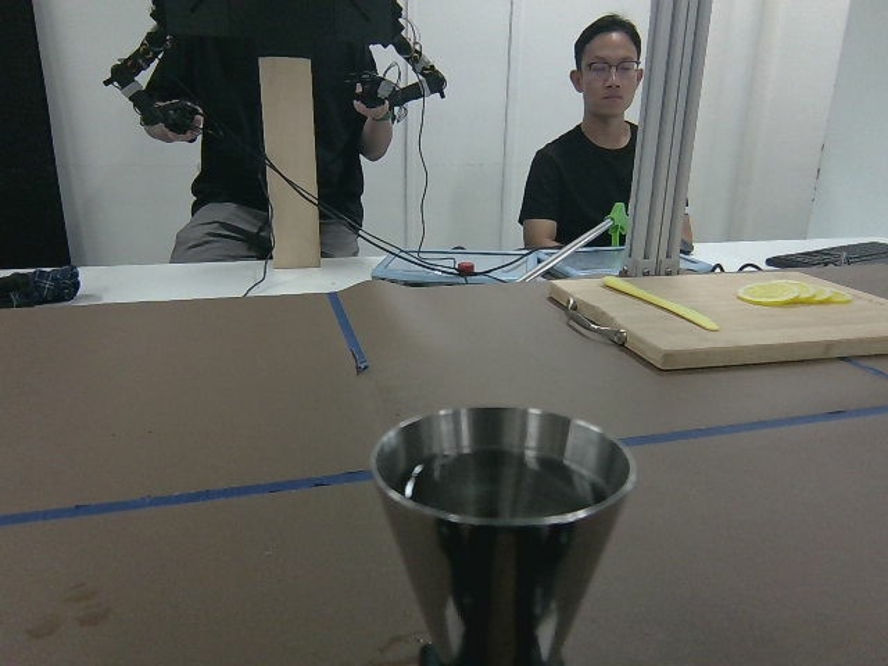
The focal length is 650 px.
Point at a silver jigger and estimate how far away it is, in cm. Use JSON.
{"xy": [504, 496], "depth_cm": 17.9}
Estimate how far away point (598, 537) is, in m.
0.149
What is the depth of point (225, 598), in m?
0.267
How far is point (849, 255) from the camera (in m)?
1.410
